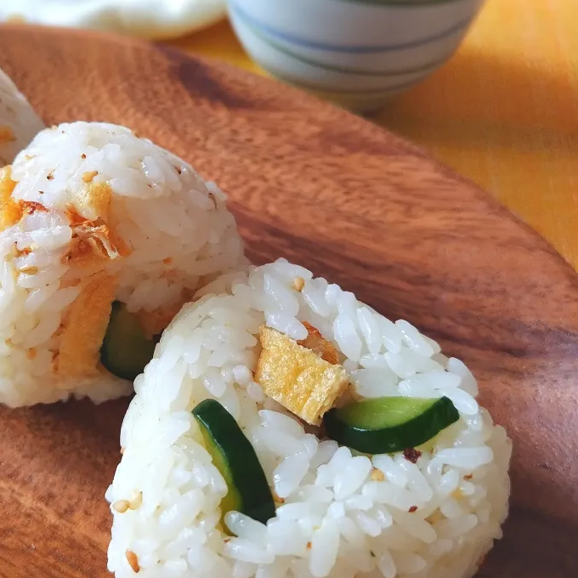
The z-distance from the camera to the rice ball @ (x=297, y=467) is 238 millimetres.
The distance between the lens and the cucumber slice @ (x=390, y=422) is 238 millimetres.
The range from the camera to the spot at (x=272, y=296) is 262 millimetres.
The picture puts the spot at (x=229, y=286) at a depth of 267 millimetres.
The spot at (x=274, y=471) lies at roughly 238 millimetres from the camera.
